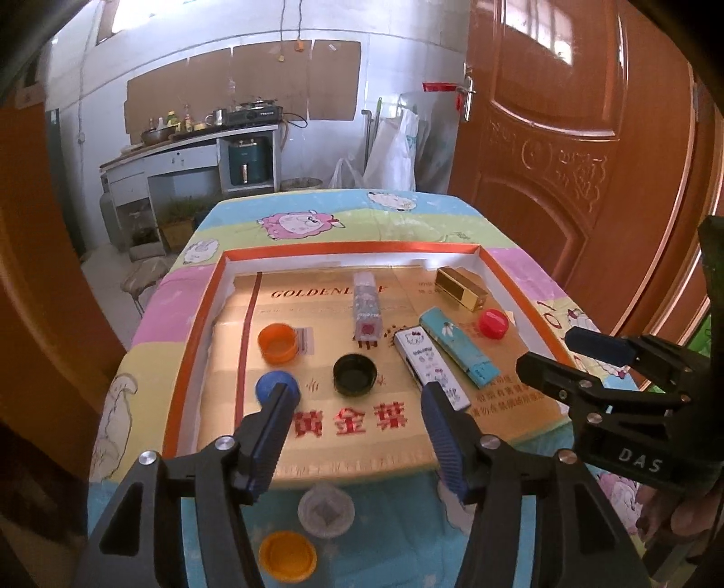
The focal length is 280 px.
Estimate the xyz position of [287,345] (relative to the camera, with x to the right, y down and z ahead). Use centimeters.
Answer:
(-5.4, 2.2, 20.4)

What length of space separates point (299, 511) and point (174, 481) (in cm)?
8.5

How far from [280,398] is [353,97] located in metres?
2.128

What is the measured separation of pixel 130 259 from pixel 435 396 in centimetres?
219.3

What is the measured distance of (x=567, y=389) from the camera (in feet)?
0.339

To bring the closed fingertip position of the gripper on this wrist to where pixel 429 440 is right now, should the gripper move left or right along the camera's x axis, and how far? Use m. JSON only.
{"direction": "right", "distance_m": 0.046}

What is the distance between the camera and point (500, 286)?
0.907ft

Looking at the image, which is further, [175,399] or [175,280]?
[175,280]

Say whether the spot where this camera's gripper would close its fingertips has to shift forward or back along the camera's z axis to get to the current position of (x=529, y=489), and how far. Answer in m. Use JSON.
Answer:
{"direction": "back", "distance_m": 0.071}

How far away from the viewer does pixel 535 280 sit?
333mm

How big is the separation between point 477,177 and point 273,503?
1.016 meters

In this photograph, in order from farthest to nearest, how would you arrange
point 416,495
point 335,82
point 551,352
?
point 335,82
point 551,352
point 416,495

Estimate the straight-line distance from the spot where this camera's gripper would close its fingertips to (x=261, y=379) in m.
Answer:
0.080

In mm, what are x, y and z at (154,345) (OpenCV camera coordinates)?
(-185, 27, 200)

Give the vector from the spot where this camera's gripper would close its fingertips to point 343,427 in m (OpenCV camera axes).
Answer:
(-0.010, 0.038, 0.040)

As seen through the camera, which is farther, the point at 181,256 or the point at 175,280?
the point at 181,256

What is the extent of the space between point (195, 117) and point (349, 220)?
193.6 cm

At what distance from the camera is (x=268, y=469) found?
0.077 metres

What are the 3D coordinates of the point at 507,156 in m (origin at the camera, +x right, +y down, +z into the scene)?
(0.446, -0.480, 0.645)

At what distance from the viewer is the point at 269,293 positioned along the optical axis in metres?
0.263

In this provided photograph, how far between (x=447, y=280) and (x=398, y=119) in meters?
1.334

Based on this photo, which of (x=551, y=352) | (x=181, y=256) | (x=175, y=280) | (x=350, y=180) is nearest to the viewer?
(x=551, y=352)

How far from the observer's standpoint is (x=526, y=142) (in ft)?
1.814

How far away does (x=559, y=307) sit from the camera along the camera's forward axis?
0.955 ft

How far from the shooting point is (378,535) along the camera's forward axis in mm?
120

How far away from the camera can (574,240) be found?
49.3 cm

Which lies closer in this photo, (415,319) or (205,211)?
(415,319)
